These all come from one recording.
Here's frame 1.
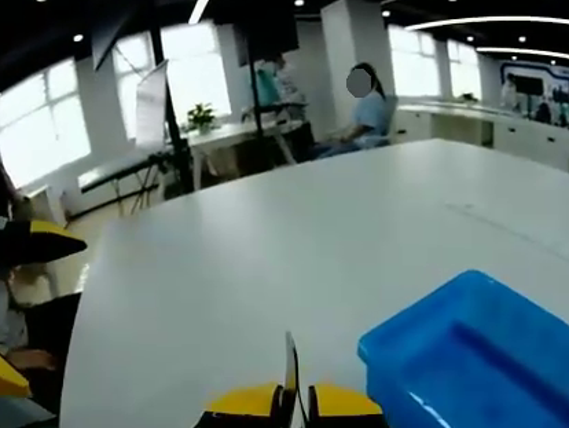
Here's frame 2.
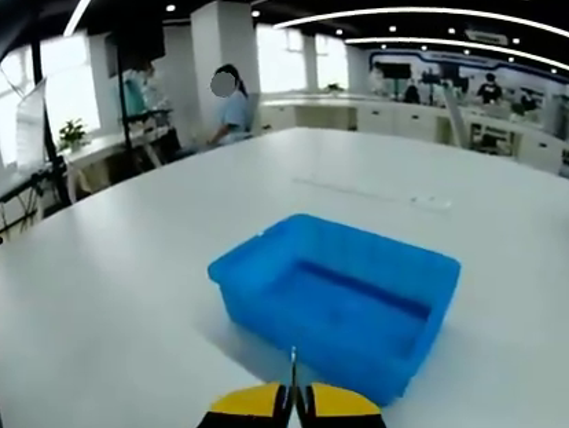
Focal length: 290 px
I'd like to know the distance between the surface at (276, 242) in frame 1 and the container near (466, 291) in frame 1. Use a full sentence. The distance of the surface at (276, 242) in frame 1 from the container near (466, 291) in frame 1 is about 0.256 metres.
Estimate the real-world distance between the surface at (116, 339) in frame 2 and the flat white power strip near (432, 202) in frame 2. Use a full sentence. The straight-line distance between the surface at (116, 339) in frame 2 and the flat white power strip near (432, 202) in frame 2 is 0.476 metres.
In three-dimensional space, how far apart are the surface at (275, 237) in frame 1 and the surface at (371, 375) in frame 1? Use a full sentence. A straight line from the surface at (275, 237) in frame 1 to the surface at (371, 375) in frame 1 would be 0.274 metres long.
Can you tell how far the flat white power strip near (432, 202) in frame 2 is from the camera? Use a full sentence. Looking through the camera, the flat white power strip near (432, 202) in frame 2 is about 0.437 metres away.
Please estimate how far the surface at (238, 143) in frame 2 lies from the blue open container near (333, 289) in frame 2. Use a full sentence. The distance of the surface at (238, 143) in frame 2 from the blue open container near (333, 289) in frame 2 is about 0.814 metres.
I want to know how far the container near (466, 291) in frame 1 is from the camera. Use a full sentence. The distance between the camera and the container near (466, 291) in frame 1 comes out to 0.182 metres.
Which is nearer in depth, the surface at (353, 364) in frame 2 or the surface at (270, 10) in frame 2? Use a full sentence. Comparing the surface at (353, 364) in frame 2 and the surface at (270, 10) in frame 2, the smaller distance from the camera belongs to the surface at (353, 364) in frame 2.
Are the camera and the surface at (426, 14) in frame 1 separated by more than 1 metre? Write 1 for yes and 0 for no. 1
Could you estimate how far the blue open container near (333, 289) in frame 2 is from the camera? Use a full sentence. The distance from the camera to the blue open container near (333, 289) in frame 2 is 0.260 metres.
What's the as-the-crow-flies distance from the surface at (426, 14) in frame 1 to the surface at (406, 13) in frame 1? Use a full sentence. A straight line from the surface at (426, 14) in frame 1 to the surface at (406, 13) in frame 1 would be 0.350 metres long.
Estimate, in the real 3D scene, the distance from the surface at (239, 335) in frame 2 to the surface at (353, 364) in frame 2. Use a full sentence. From the surface at (239, 335) in frame 2 to the surface at (353, 364) in frame 2 it is 0.104 metres.
